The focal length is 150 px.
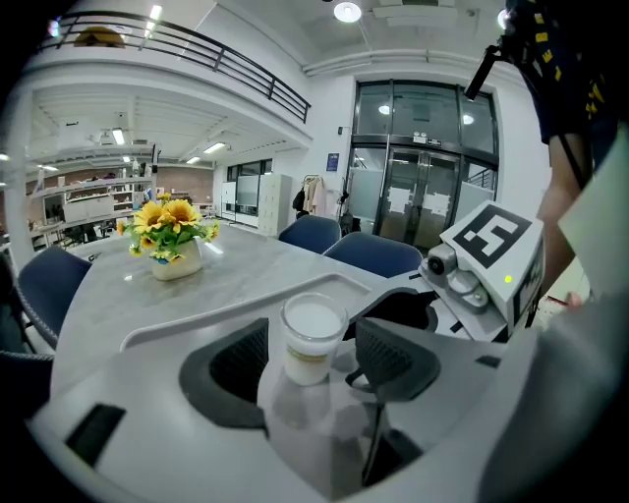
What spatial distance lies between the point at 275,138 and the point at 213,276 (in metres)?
4.292

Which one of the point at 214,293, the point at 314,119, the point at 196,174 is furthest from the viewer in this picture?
the point at 196,174

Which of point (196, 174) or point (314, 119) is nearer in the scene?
point (314, 119)

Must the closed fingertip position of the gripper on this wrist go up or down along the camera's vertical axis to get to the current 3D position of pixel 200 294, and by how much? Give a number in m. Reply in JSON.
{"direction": "down", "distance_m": 0.036}

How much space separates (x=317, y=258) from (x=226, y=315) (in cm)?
34.4

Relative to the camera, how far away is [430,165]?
8.288ft

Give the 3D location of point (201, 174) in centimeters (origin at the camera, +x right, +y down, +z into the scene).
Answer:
(-513.2, -340.2, 542.3)

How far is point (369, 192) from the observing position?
3.391m

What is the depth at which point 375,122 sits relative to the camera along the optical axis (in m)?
2.902

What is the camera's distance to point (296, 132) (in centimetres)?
300.1

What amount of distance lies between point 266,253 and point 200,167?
308.59 inches

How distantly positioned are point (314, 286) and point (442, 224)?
3769 millimetres

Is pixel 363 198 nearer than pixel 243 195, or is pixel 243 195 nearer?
pixel 363 198

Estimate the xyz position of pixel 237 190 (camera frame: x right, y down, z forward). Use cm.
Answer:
(-336.2, -256.5, 583.9)

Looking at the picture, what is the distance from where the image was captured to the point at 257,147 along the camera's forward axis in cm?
432.5

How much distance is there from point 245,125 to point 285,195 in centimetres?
203.0

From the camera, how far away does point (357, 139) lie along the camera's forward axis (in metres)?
3.153

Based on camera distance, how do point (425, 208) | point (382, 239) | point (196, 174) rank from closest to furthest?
point (382, 239)
point (425, 208)
point (196, 174)

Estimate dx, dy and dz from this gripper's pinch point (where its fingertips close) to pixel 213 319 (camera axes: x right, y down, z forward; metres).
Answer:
(-0.151, 0.049, 0.066)

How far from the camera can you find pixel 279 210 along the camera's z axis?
157.45 inches

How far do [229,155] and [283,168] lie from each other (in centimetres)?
305.4

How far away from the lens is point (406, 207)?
3.040 m

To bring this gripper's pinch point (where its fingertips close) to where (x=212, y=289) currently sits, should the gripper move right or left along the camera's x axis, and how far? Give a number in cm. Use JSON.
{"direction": "left", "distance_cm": 21.5}

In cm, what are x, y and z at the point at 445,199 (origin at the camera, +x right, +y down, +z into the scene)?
(288.5, -106.7, 253.6)

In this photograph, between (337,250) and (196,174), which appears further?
(196,174)

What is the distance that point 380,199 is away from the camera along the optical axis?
3.276m

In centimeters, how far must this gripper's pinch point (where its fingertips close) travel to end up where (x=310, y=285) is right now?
17.7
